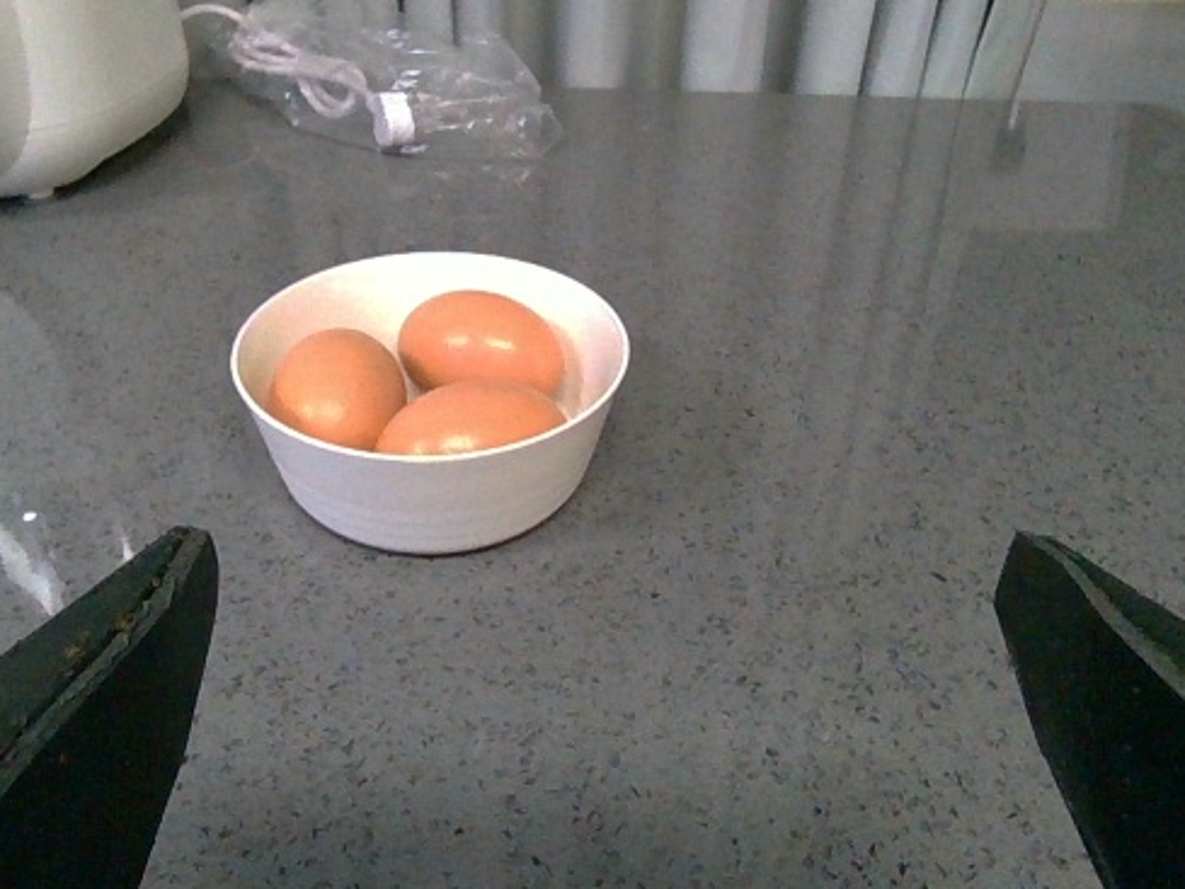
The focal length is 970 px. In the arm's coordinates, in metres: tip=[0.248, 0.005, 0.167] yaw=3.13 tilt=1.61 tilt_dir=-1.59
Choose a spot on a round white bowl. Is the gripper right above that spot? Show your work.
Round white bowl: pixel (459, 502)
Going straight down, the gripper lands: below the image
Error right in the image ≈ -0.025 m
Error up in the image ≈ 0.130 m
Image right, in the arm's axes = (cos(yaw), sin(yaw)) = (cos(3.13), sin(3.13)) = (-1.000, 0.012)
Image up, in the arm's axes = (-sin(yaw), cos(yaw)) = (-0.012, -1.000)
Move = error right × image right + error up × image up = -0.025 × (-1.000, 0.012) + 0.130 × (-0.012, -1.000) = (0.023, -0.130) m
New position = tip + move = (0.248, 0.005) + (0.023, -0.130) = (0.271, -0.125) m
Distance to move = √(0.023² + (-0.130)²) = 0.132 m
Lined up (within 0.02 m)? 0.132 ≥ 0.02, so no
